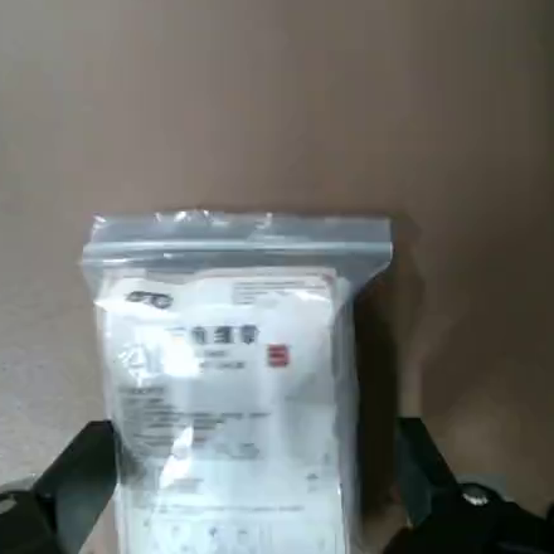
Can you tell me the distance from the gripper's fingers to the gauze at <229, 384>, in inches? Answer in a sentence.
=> From the end effector fingertips to the gauze at <229, 384> it is 1.3 inches.
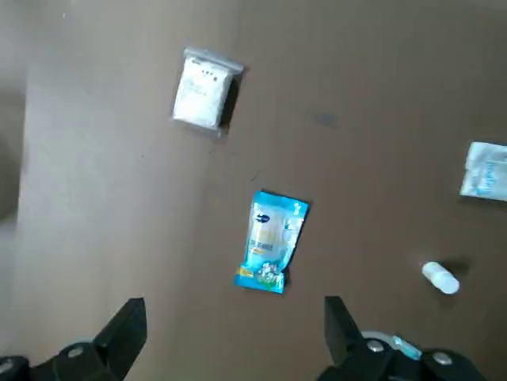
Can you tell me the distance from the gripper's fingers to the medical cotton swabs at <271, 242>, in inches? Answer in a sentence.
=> From the end effector fingertips to the medical cotton swabs at <271, 242> it is 15.1 inches.
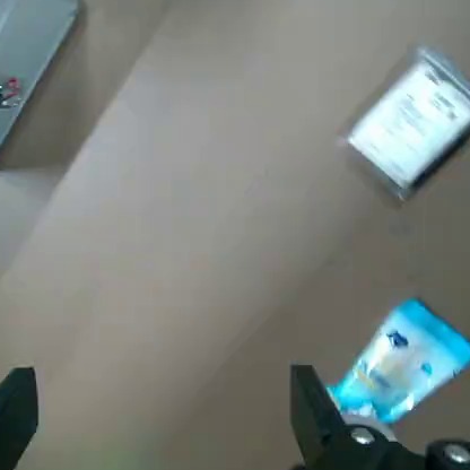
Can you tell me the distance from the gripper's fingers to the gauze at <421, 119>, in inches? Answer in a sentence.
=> From the end effector fingertips to the gauze at <421, 119> it is 14.4 inches.
